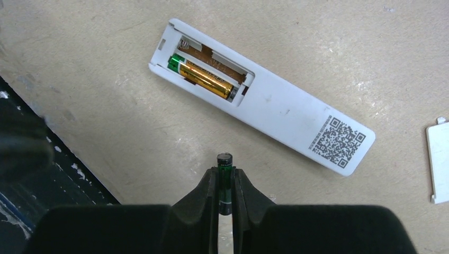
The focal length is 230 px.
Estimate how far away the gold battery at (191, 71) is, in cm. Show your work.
Real size: about 4.6 cm
Edge pixels: (169, 59), (234, 94)
Size in pixels = sqrt((234 - 169)^2 + (94 - 59)^2) = 74 px
Depth = focal length * real size / size in pixels = 230 * 4.6 / 74 = 14.3 cm
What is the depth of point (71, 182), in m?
0.174
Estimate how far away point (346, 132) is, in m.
0.145
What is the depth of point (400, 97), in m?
0.162
